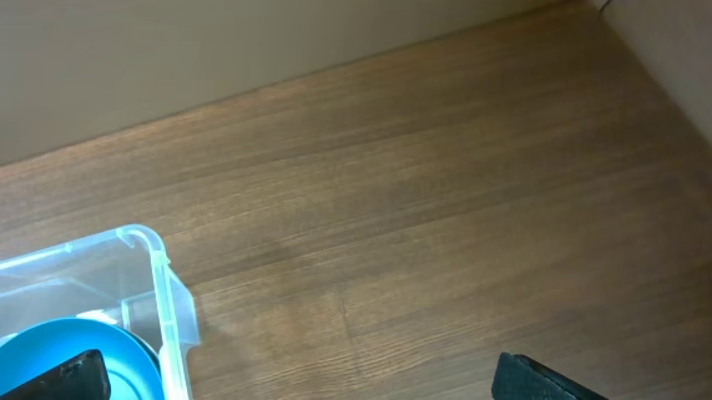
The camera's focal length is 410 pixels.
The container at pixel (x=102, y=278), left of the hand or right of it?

left

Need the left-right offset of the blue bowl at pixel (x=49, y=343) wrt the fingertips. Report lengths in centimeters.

left by 24.3

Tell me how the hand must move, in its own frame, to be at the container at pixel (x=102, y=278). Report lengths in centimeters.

left by 19.3, down by 12.9 and forward by 24.3

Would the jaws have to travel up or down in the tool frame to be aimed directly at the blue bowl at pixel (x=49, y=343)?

down

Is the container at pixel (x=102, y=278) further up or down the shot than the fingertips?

up

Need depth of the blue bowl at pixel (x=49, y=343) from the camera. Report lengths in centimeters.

37.0

